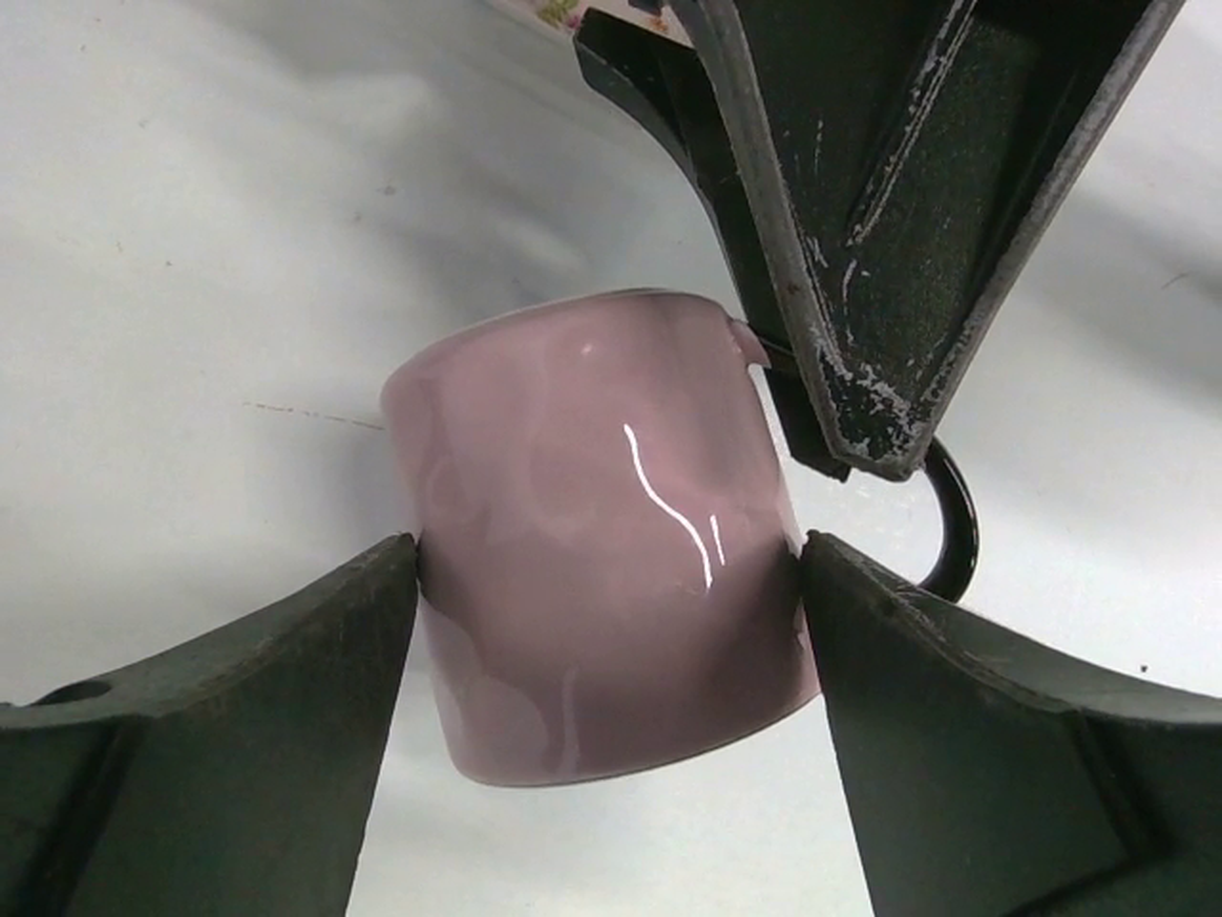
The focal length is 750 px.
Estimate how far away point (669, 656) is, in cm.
12.8
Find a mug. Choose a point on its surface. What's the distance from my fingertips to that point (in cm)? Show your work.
Where the fingertips would meet: pixel (608, 553), depth ≈ 14.9 cm
Mug: pixel (613, 621), depth ≈ 12.8 cm
Ahead = object depth - fingertip depth = 12.8 - 14.9 = -2.1 cm
Right of the fingertips ≈ 0.1 cm
Down from the fingertips ≈ 0.9 cm
Straight-line distance = √(ahead² + right² + down²) = √((-2.1)² + 0.1² + 0.9²) = 2.3 cm
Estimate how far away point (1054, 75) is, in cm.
10.4
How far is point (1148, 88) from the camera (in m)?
0.282
